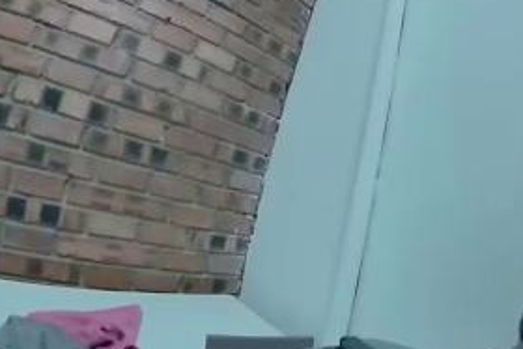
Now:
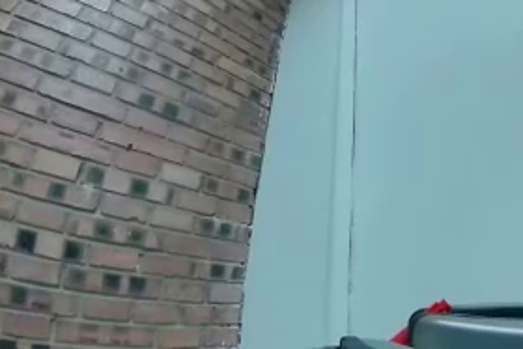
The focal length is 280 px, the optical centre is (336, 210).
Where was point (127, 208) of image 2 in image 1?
[159, 78]
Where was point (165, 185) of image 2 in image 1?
[199, 62]
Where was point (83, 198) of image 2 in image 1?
[115, 63]
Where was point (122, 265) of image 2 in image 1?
[146, 135]
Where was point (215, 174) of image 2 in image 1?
[250, 61]
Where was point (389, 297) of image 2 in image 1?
[418, 182]
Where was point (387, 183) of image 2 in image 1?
[431, 75]
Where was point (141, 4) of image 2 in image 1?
out of view
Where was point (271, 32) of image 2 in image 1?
out of view
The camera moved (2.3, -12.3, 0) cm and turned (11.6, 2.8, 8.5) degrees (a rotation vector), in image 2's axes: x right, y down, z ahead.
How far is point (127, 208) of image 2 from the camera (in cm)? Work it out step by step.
In image 1: (159, 78)
Lens distortion: too large to triangulate
Estimated depth ≈ 59.6 cm
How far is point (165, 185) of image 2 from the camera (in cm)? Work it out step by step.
In image 1: (199, 62)
Lens distortion: too large to triangulate
Estimated depth ≈ 67.3 cm
